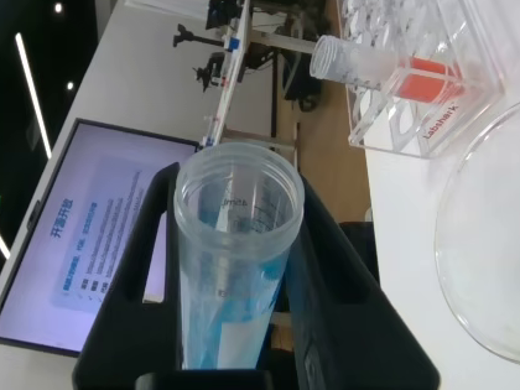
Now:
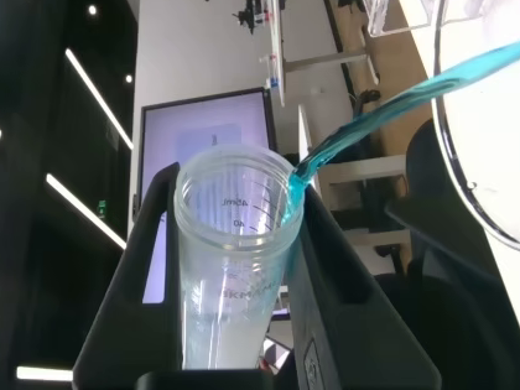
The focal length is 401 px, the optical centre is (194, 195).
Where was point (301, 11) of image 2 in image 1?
[251, 89]
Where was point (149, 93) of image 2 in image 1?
[87, 108]
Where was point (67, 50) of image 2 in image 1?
[18, 34]
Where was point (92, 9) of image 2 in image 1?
[58, 7]
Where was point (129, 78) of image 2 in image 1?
[70, 86]
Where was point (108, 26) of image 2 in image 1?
[67, 29]
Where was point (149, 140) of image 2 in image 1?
[72, 153]
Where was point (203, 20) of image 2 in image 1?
[162, 62]
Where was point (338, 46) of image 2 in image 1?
[273, 131]
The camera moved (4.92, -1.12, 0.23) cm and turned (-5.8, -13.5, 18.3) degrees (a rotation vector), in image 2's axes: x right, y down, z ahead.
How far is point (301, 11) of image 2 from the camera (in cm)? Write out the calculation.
Match in image 1: (251, 89)
Lens distortion: small
With the camera's turn undone = (251, 89) rotated by (5.8, 13.5, -18.3) degrees = (307, 8)
Parallax in x = 307 - 301 = 6 px, too small to triangulate
Estimated depth ≈ 413.6 cm
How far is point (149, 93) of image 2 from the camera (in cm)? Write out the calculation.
Match in image 1: (87, 108)
Lens distortion: small
With the camera's turn undone = (87, 108) rotated by (5.8, 13.5, -18.3) degrees = (154, 92)
Parallax in x = 154 - 149 = 5 px, too small to triangulate
Estimated depth ≈ 394.6 cm
